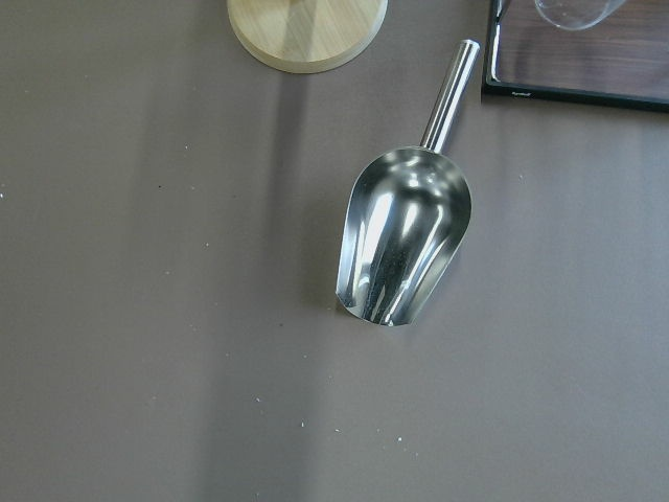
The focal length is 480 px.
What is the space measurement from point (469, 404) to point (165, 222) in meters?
0.305

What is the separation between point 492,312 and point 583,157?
6.23 inches

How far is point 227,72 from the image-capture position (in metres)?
0.450

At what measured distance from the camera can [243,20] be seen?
445 millimetres

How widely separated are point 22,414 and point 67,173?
215 millimetres

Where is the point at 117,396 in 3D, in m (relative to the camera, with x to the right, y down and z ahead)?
(-0.186, 0.126, 0.412)

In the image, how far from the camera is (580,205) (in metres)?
0.416

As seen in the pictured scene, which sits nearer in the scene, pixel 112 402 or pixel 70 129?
pixel 112 402

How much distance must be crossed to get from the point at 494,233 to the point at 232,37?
0.301m

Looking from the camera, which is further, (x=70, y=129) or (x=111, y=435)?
(x=70, y=129)

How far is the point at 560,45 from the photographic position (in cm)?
43.4

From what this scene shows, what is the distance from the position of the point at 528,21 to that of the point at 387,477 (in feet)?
1.369

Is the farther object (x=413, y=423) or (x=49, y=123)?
(x=49, y=123)

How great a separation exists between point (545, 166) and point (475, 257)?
102mm

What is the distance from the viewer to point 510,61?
43.4 centimetres

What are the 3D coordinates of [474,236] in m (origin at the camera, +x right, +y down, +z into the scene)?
(0.119, -0.011, 0.418)

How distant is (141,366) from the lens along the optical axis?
0.415 meters

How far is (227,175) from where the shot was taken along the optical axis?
0.435m

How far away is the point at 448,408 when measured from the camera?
398mm

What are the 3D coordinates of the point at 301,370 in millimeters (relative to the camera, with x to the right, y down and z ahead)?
(-29, 102, 408)

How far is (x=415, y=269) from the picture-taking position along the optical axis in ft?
1.302
